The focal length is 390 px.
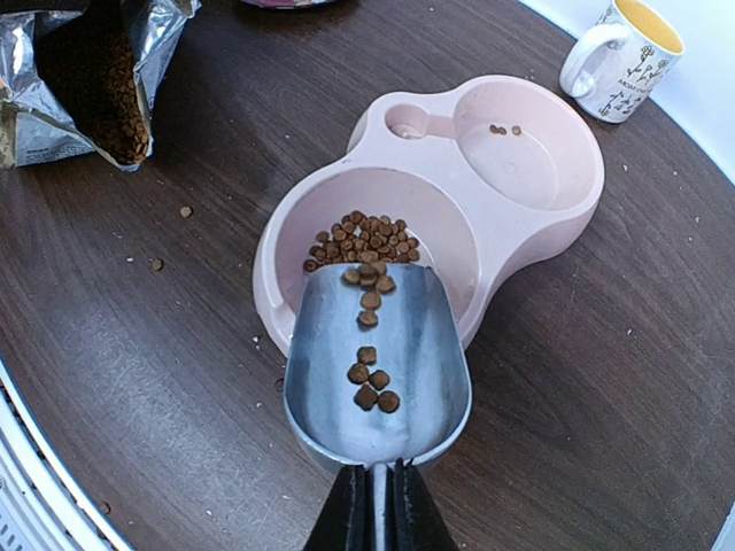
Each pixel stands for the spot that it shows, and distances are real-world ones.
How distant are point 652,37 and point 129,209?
0.523 m

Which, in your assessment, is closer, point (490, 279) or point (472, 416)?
point (490, 279)

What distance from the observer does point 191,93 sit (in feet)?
1.033

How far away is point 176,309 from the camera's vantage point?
0.834 feet

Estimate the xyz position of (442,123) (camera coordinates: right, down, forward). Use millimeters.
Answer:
(50, -109, 267)

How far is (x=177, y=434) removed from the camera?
22.8cm

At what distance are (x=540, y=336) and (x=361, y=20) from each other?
1.196 ft

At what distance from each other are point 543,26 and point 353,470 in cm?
53.1

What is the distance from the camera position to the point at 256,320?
258 mm

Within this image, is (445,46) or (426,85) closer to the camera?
(426,85)

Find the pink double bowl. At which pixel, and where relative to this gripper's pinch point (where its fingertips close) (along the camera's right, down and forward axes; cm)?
(540,218), offset (11.0, -9.1, 15.2)

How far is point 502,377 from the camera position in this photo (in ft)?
0.854

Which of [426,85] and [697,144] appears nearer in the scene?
[426,85]

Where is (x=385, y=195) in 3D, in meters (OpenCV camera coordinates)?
(0.008, -0.052, 0.259)

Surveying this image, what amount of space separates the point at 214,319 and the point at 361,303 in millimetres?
154

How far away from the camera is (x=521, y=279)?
11.21 inches

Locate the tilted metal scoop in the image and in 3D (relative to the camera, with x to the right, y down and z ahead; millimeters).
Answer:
[431,344], at (20, 24, 130)

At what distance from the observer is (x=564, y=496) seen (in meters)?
0.235

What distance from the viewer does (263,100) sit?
317 millimetres
